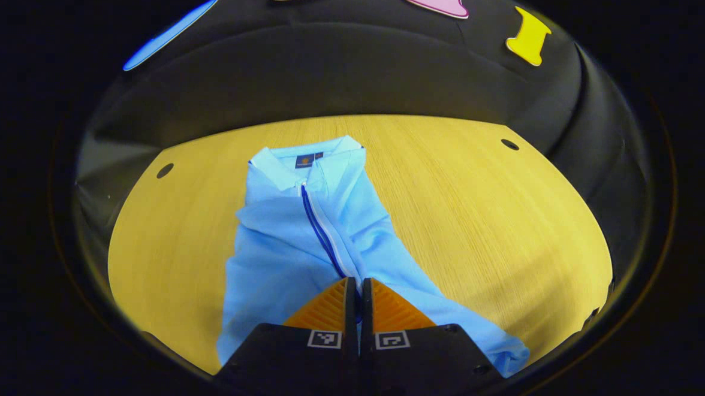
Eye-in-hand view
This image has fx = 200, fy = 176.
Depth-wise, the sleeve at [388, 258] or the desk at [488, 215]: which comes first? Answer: The sleeve.
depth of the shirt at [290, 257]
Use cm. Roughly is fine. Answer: About 16 centimeters.
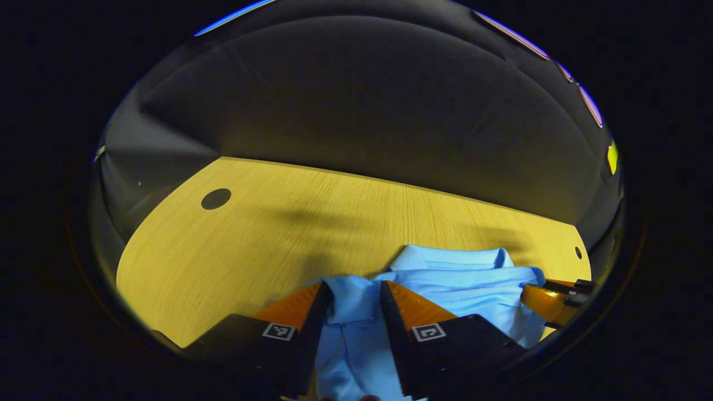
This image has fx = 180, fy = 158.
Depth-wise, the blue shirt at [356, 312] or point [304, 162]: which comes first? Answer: The blue shirt at [356, 312].
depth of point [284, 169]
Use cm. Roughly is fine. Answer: About 28 centimeters.
